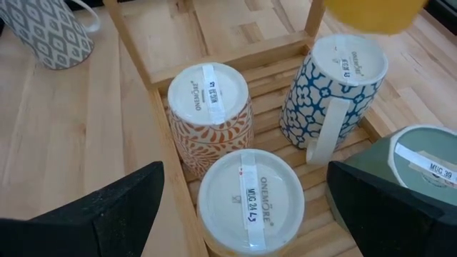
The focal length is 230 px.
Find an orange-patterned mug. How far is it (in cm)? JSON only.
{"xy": [210, 113], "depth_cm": 17.3}
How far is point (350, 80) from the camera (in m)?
0.188
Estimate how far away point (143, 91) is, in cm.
32.6
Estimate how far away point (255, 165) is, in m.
0.151
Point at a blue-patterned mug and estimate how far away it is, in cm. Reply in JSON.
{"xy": [337, 82], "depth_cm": 18.9}
